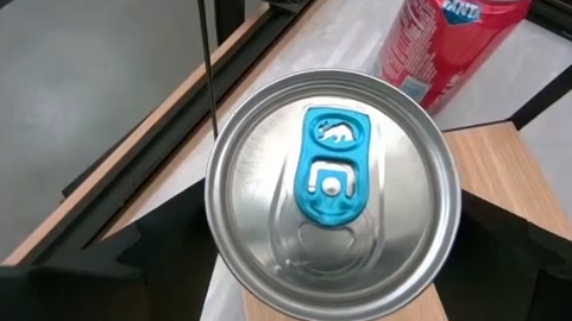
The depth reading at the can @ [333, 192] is 8 centimeters.
